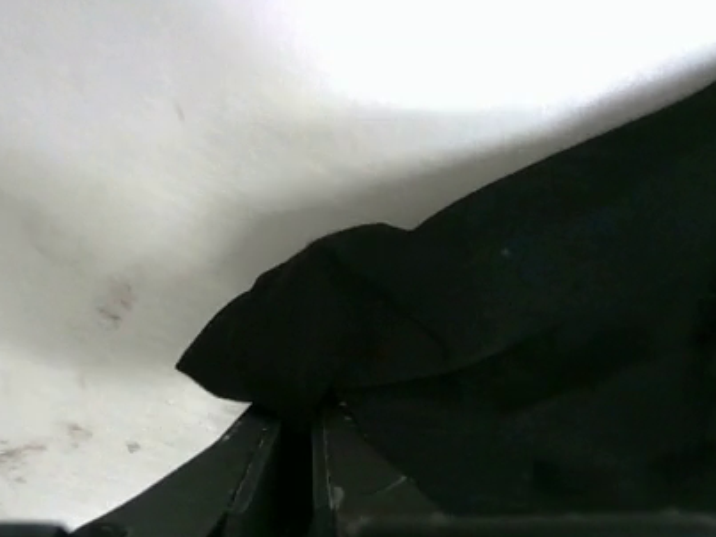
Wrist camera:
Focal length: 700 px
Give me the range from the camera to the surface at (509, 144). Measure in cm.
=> 16.7
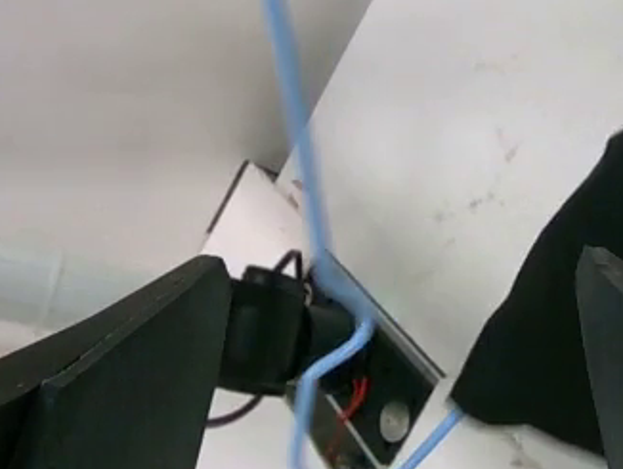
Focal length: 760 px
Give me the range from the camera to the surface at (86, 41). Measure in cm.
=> 72.5
